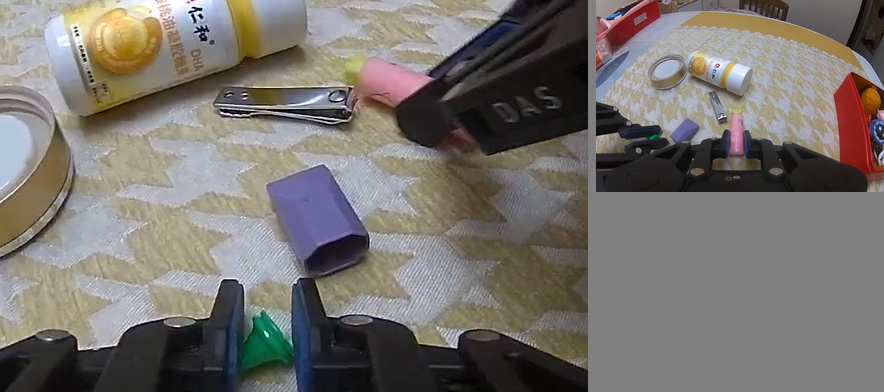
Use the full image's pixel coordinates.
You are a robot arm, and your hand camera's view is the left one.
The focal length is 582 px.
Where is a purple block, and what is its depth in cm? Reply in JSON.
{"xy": [316, 219], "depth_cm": 17.8}
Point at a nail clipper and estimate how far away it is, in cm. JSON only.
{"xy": [285, 104], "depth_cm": 22.8}
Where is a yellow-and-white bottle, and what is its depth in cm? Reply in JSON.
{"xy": [174, 31], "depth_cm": 22.4}
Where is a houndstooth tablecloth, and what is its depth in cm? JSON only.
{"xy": [540, 299], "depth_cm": 16.3}
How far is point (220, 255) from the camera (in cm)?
19.1
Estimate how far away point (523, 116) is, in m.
0.11
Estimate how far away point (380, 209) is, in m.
0.20
